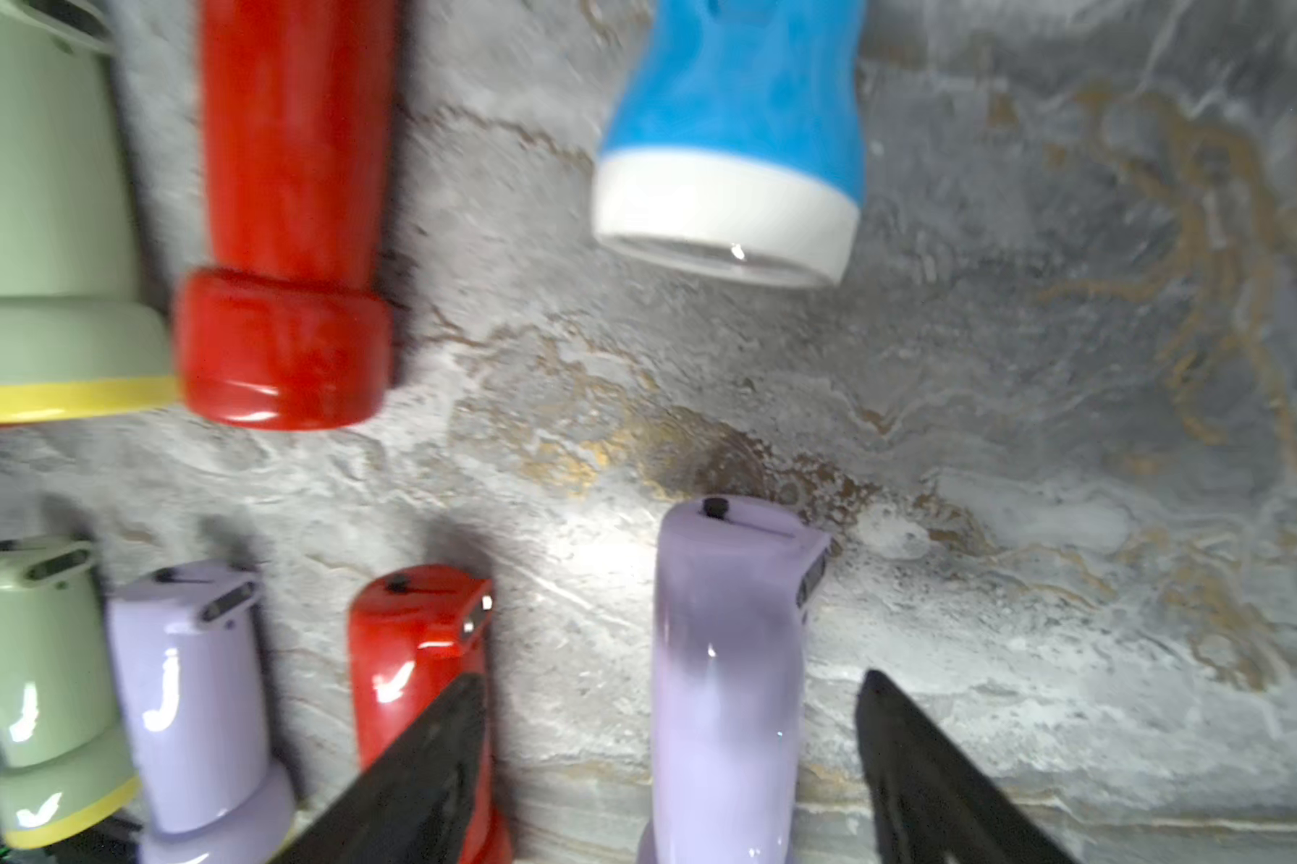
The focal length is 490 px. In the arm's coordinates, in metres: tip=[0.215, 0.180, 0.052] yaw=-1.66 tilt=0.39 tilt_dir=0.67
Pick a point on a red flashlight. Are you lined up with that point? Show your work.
Red flashlight: pixel (282, 323)
Going straight down, the gripper lands at: (686, 675)
Error right in the picture ~ -0.106 m
Error up in the picture ~ 0.068 m
Picture right, in the arm's axes = (cos(yaw), sin(yaw)) = (cos(-1.66), sin(-1.66)) = (-0.089, -0.996)
Picture up, in the arm's axes = (-sin(yaw), cos(yaw)) = (0.996, -0.089)
Move = error right * picture right + error up * picture up = -0.106 * (-0.089, -0.996) + 0.068 * (0.996, -0.089) = (0.077, 0.100) m
Target = tip + move = (0.215, 0.180) + (0.077, 0.100) = (0.292, 0.280) m
Distance to move = sqrt(0.077**2 + 0.100**2) = 0.126 m
Lined up (within 0.02 m)? 0.126 >= 0.02, so no
